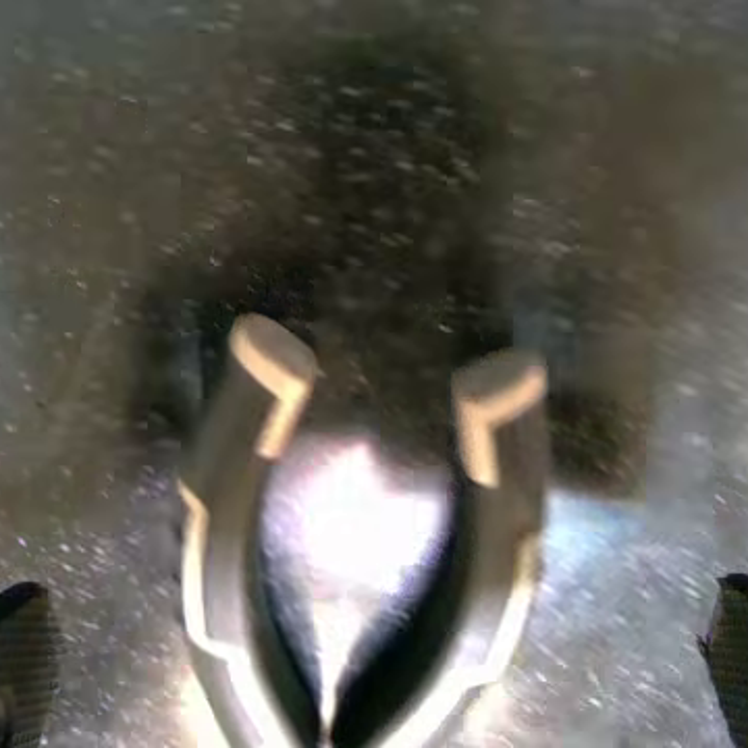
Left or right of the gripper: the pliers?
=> Right, no doubt.
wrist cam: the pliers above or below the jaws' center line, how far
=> 1.4cm down.
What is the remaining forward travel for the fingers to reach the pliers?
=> About 0.8cm.
